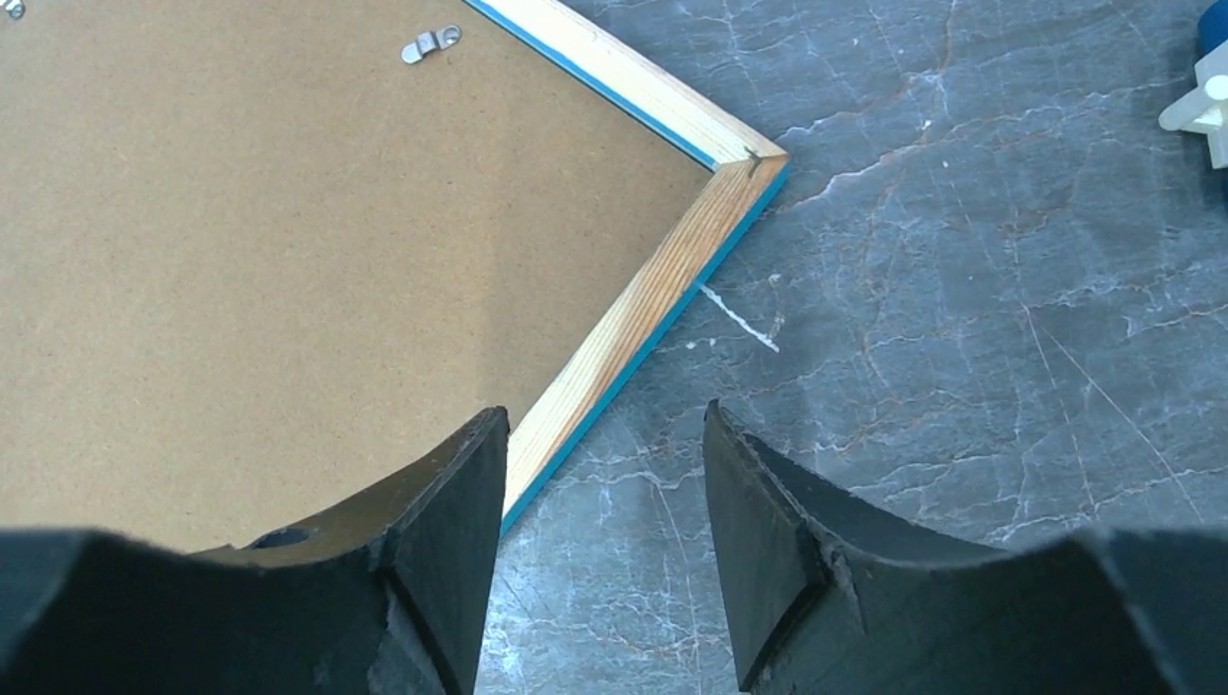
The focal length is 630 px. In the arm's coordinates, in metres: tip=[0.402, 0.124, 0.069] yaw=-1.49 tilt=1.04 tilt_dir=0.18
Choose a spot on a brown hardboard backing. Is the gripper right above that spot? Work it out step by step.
Brown hardboard backing: at (262, 246)
Spot straight below the gripper: (638, 426)
Offset right in the image ≈ -0.145 m
Offset up in the image ≈ 0.069 m
Image right, in the arm's axes = (cos(yaw), sin(yaw)) = (cos(-1.49), sin(-1.49)) = (0.081, -0.997)
Image up, in the arm's axes = (-sin(yaw), cos(yaw)) = (0.997, 0.081)
Move = offset right × image right + offset up × image up = -0.145 × (0.081, -0.997) + 0.069 × (0.997, 0.081) = (0.057, 0.150) m
Target = tip + move = (0.402, 0.124) + (0.057, 0.150) = (0.459, 0.274) m
Distance to move = √(0.057² + 0.150²) = 0.160 m
Lined up (within 0.02 m)? 0.160 ≥ 0.02, so no
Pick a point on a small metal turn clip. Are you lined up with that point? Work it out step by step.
Small metal turn clip: at (430, 44)
Spot straight below the gripper: (638, 426)
Offset right in the image ≈ -0.076 m
Offset up in the image ≈ 0.142 m
Image right, in the arm's axes = (cos(yaw), sin(yaw)) = (cos(-1.49), sin(-1.49)) = (0.081, -0.997)
Image up, in the arm's axes = (-sin(yaw), cos(yaw)) = (0.997, 0.081)
Move = offset right × image right + offset up × image up = -0.076 × (0.081, -0.997) + 0.142 × (0.997, 0.081) = (0.135, 0.087) m
Target = tip + move = (0.402, 0.124) + (0.135, 0.087) = (0.537, 0.211) m
Distance to move = √(0.135² + 0.087²) = 0.161 m
Lined up (within 0.02 m)? 0.161 ≥ 0.02, so no
